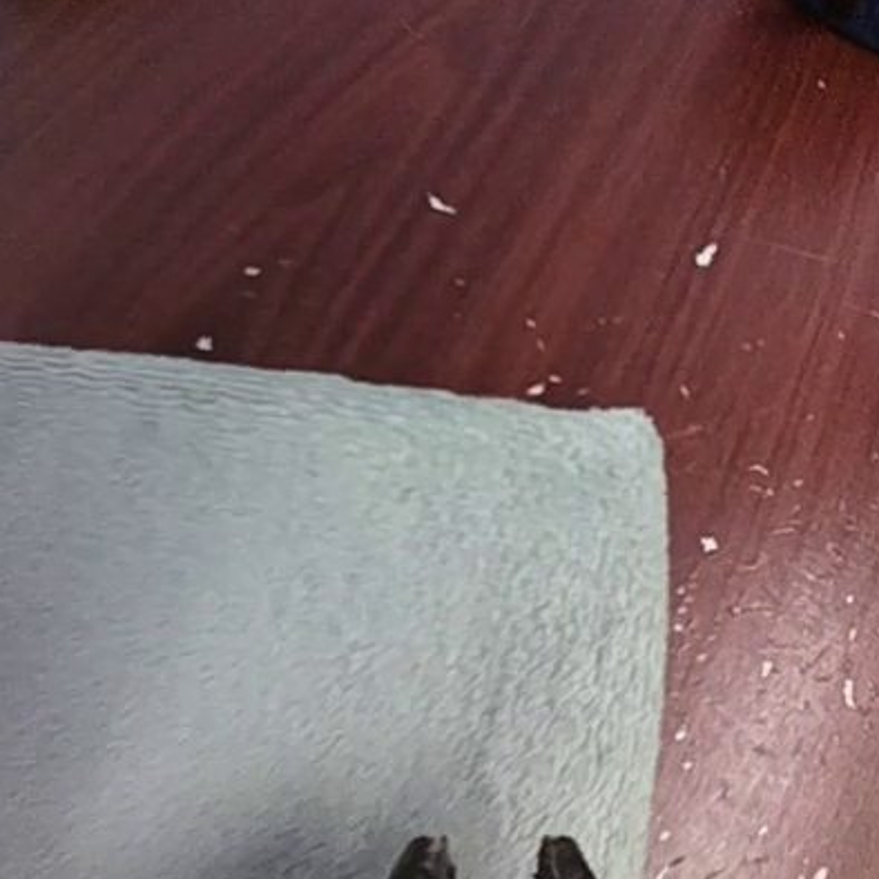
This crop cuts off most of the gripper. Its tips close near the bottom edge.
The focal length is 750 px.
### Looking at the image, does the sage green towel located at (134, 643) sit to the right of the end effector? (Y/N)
N

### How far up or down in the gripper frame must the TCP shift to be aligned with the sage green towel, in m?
0.004 up

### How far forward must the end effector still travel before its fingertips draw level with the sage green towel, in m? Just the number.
0.044

